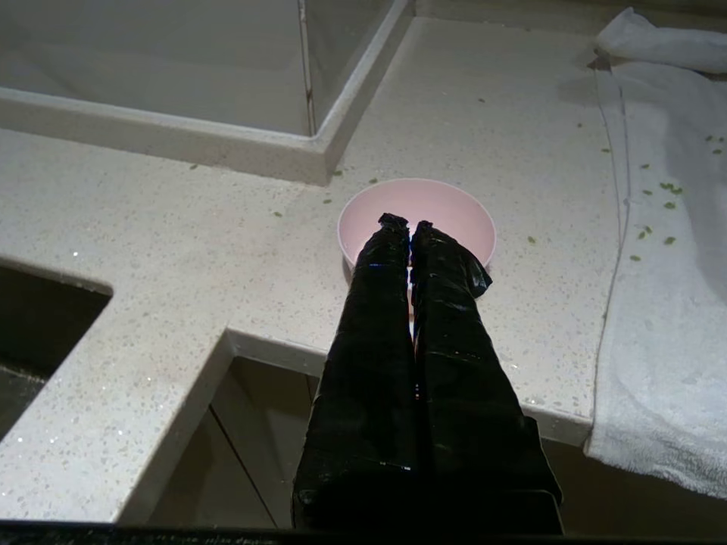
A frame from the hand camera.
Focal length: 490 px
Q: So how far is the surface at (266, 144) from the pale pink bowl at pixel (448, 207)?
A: 18.6 centimetres
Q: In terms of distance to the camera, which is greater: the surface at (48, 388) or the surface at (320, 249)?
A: The surface at (320, 249)
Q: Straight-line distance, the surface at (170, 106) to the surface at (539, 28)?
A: 53.6 centimetres
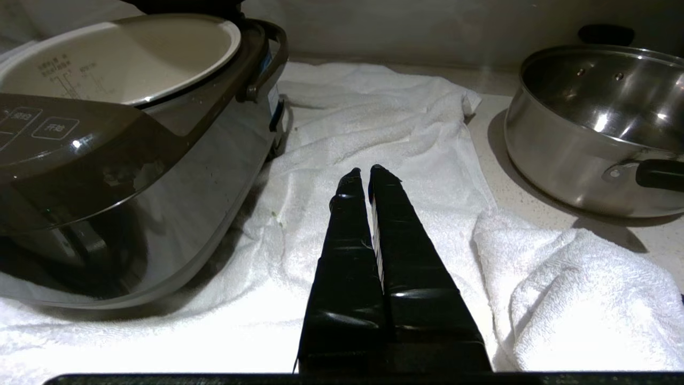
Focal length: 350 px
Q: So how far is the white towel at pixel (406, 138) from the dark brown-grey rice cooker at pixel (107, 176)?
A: 39.2 centimetres
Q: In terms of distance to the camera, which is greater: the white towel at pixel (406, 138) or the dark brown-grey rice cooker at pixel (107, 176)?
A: The white towel
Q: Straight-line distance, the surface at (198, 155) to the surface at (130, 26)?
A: 26.0 centimetres
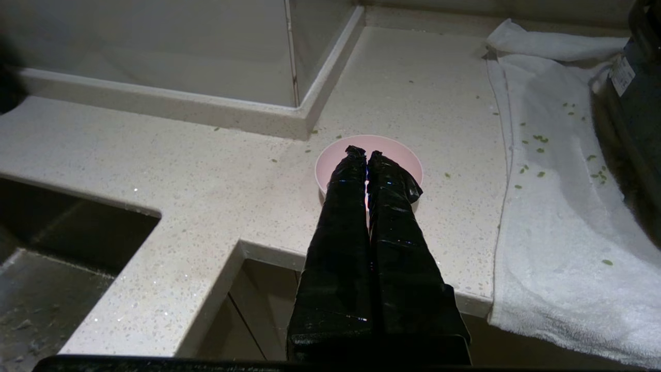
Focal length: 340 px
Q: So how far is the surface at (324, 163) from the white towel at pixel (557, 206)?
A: 28.4 centimetres
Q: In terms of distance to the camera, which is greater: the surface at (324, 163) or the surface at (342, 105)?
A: The surface at (342, 105)
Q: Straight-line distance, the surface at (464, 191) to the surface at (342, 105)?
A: 24.5 centimetres
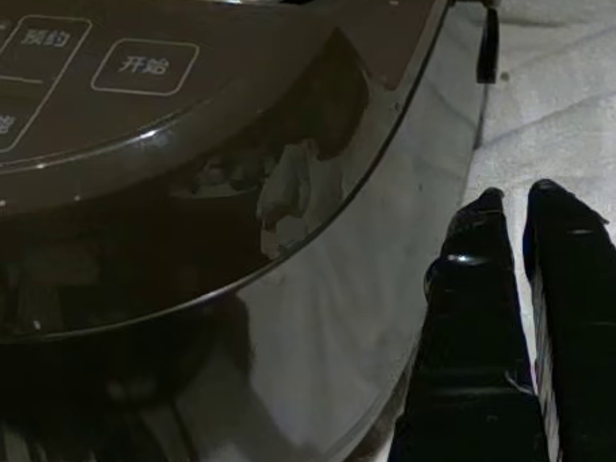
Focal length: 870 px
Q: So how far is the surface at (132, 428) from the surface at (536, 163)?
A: 29.6 centimetres
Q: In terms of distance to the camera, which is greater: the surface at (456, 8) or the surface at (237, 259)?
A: The surface at (456, 8)
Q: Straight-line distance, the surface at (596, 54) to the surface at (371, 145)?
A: 35.7 centimetres
